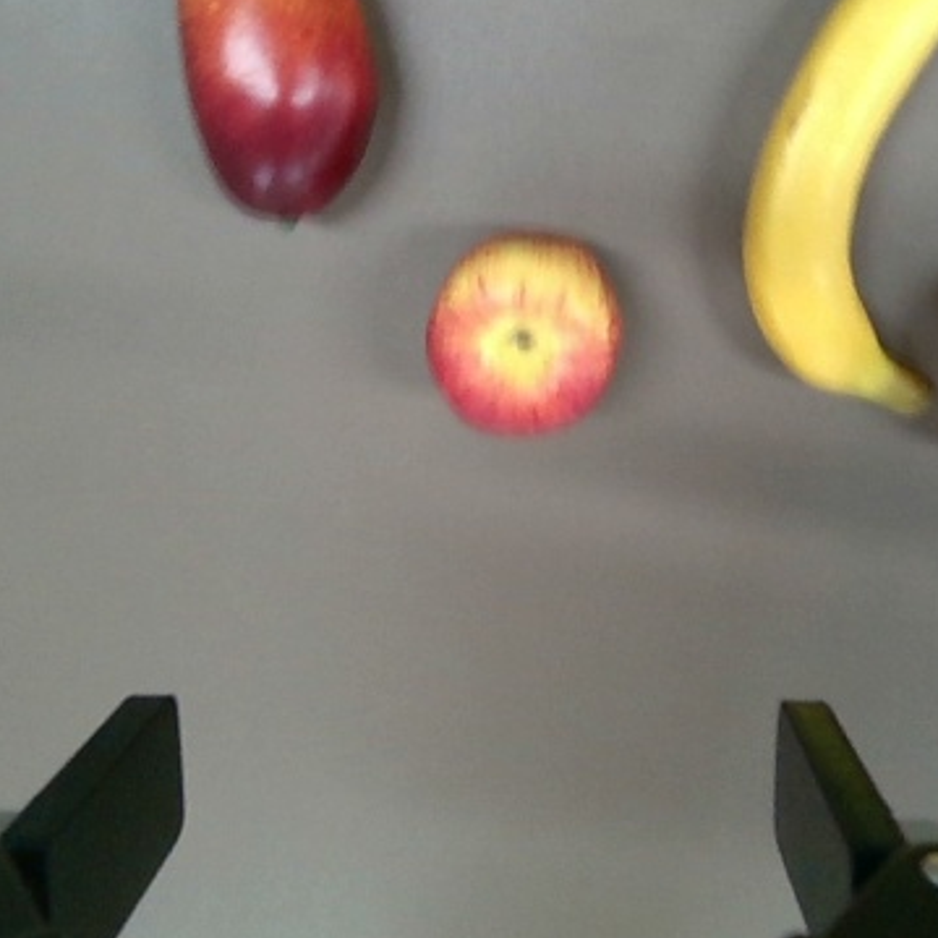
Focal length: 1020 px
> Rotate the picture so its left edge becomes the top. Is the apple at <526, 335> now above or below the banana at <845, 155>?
above
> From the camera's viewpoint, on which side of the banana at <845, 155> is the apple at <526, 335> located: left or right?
left
